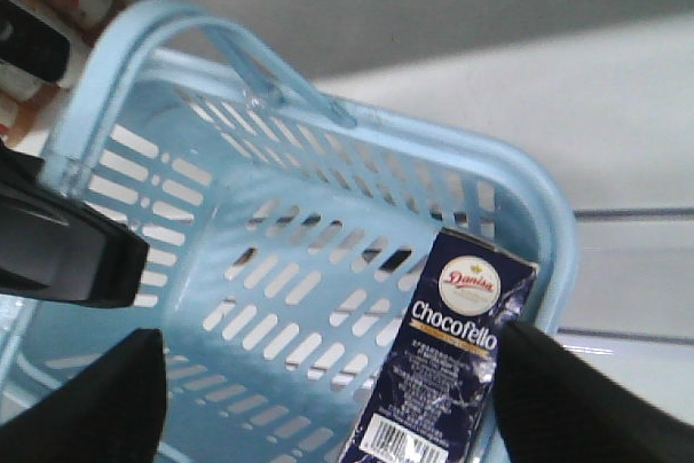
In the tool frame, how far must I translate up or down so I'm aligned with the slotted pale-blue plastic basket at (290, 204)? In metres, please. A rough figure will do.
In gripper coordinates, the vertical correction needed to align with the slotted pale-blue plastic basket at (290, 204) is 0.07 m down.

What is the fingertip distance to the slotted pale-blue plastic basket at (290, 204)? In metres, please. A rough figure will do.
Around 0.31 m to the slotted pale-blue plastic basket at (290, 204).

